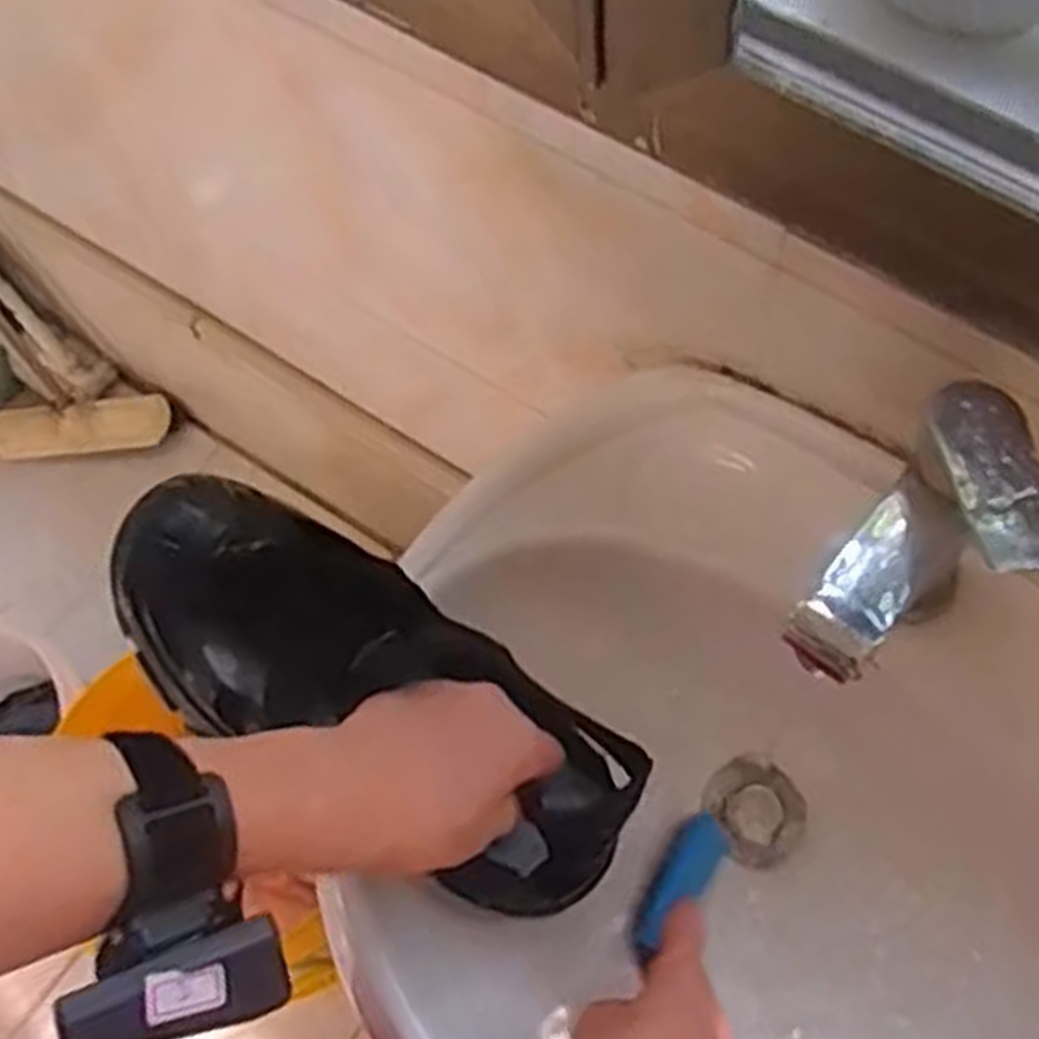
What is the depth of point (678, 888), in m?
0.56
